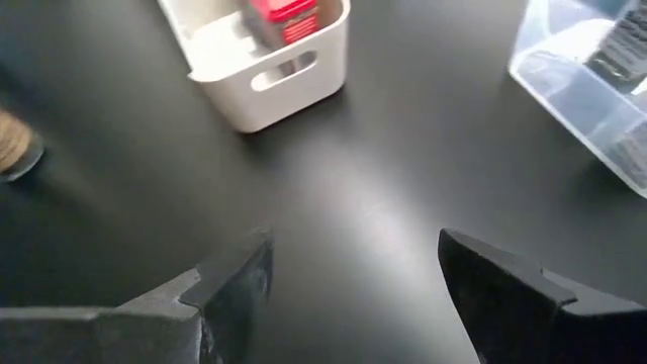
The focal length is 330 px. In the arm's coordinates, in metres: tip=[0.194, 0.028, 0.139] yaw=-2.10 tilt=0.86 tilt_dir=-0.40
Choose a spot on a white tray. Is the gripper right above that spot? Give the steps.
White tray: at (273, 82)
Where the gripper would land: (371, 303)
Offset right in the picture ≈ -0.070 m
Offset up in the picture ≈ 0.167 m
Picture right, in the arm's axes = (cos(yaw), sin(yaw)) = (cos(-2.10), sin(-2.10)) = (-0.505, -0.863)
Picture up, in the arm's axes = (-sin(yaw), cos(yaw)) = (0.863, -0.505)
Move = offset right × picture right + offset up × picture up = -0.070 × (-0.505, -0.863) + 0.167 × (0.863, -0.505) = (0.179, -0.024) m
Target = tip + move = (0.194, 0.028) + (0.179, -0.024) = (0.373, 0.004) m
Distance to move = √(0.179² + (-0.024)²) = 0.181 m
Lined up (within 0.02 m)? 0.181 ≥ 0.02, so no
